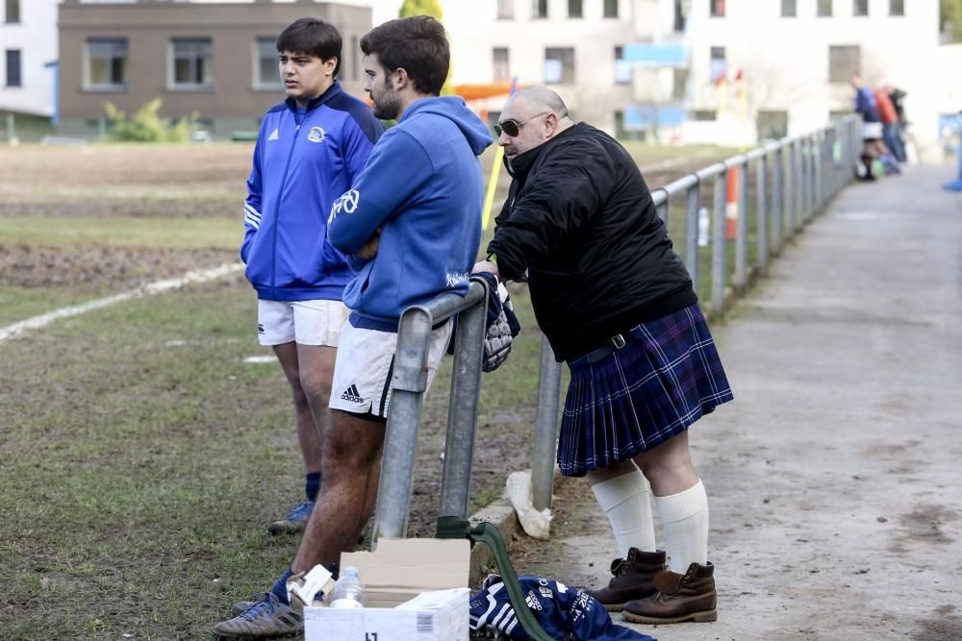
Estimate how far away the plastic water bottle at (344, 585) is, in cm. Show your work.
Edge pixels: (347, 567), (347, 608)
True span ≈ 9.9 cm
Span in the image = 608 - 567 = 41 px
Focal length ≈ 3280 px
Depth = focal length * true span / span in the image = 3280 * 9.9 / 41 = 792.0 cm
